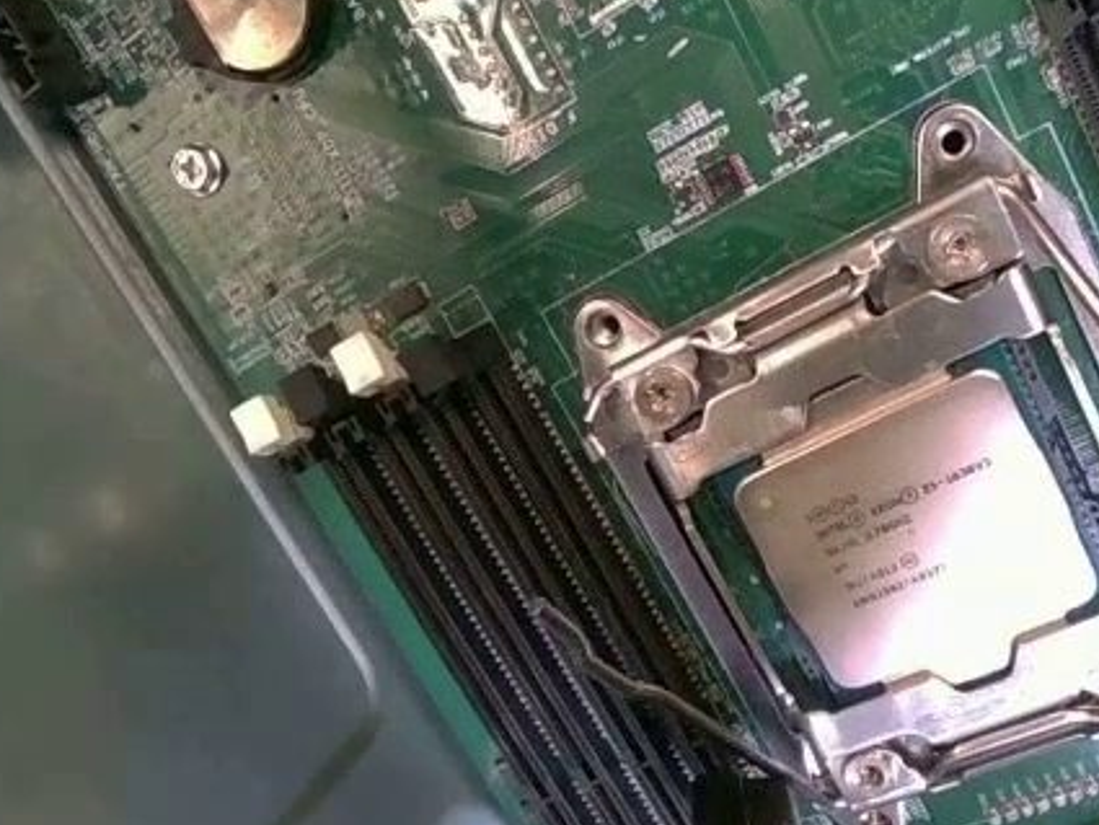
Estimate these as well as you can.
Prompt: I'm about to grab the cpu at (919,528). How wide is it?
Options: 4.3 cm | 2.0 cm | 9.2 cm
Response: 4.3 cm

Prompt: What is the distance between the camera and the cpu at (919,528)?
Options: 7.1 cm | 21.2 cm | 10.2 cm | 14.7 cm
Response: 14.7 cm

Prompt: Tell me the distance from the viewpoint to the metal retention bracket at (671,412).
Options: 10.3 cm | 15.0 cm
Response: 15.0 cm

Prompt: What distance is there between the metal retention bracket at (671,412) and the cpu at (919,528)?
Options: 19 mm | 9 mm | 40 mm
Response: 40 mm

